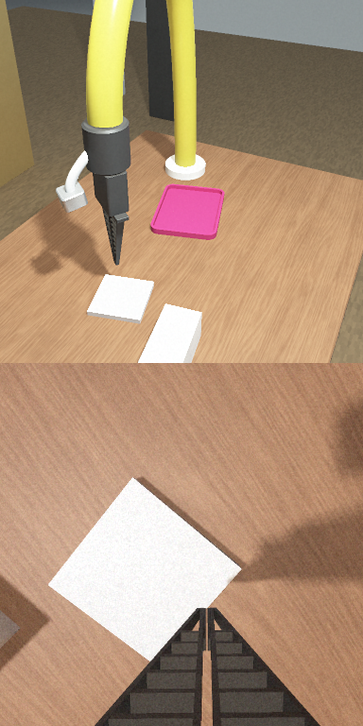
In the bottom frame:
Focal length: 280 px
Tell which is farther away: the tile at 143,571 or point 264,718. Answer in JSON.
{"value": "tile at 143,571"}
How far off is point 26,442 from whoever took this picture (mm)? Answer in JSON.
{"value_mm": 173}
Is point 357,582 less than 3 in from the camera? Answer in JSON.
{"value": false}
